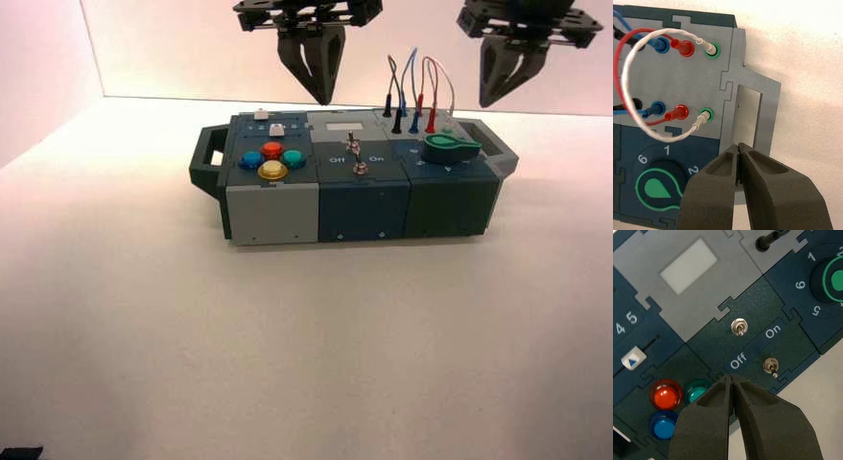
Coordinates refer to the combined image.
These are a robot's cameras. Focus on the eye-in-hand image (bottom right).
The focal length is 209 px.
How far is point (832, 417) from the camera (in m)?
0.340
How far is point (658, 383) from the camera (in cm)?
20.1
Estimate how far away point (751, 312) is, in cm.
20.4
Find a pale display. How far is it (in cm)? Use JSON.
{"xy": [689, 266], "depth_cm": 18.7}
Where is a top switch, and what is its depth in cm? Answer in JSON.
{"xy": [736, 327], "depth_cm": 20.2}
